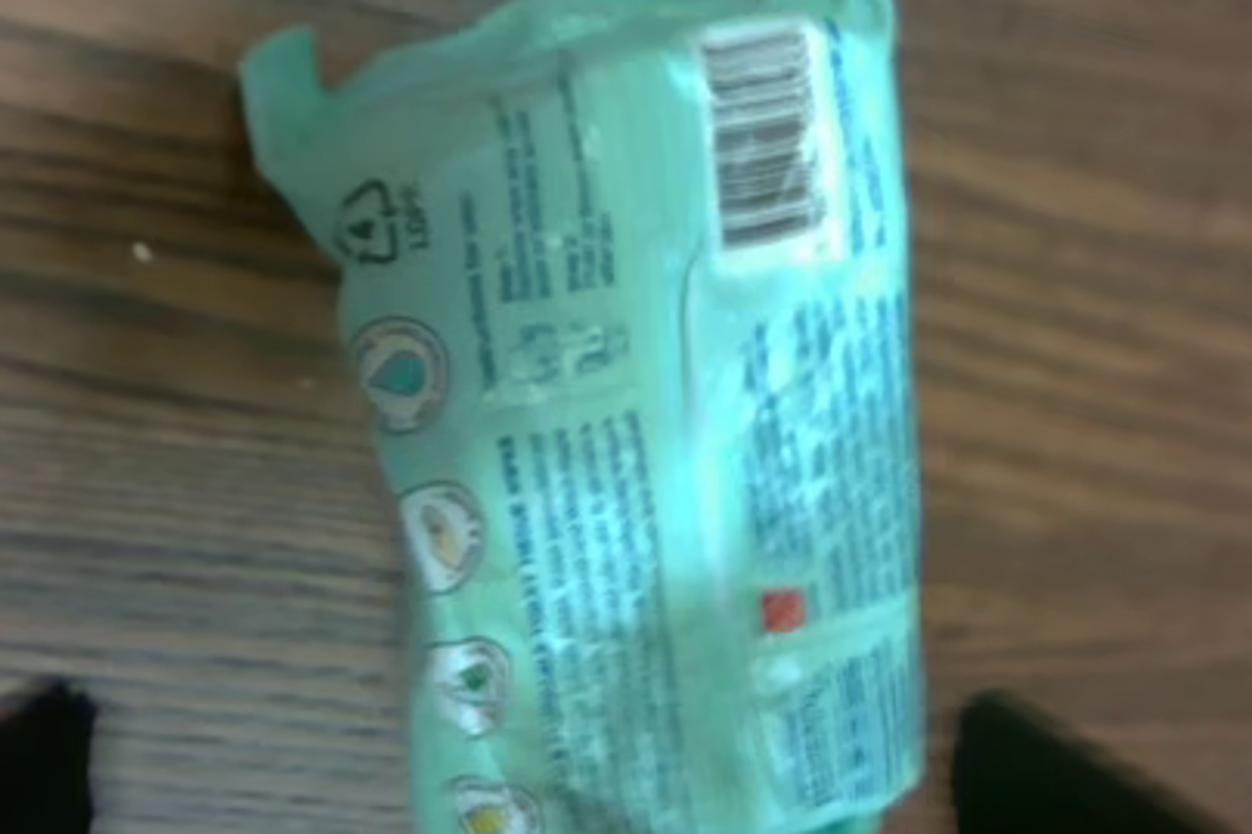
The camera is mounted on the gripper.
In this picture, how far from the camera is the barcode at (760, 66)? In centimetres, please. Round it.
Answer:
11 centimetres, roughly.
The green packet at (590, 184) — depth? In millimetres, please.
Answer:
About 110 millimetres from the camera.
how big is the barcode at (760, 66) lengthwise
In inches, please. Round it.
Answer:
My estimate is 1 inch.
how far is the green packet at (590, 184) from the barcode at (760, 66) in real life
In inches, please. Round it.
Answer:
It comes to 1 inch.
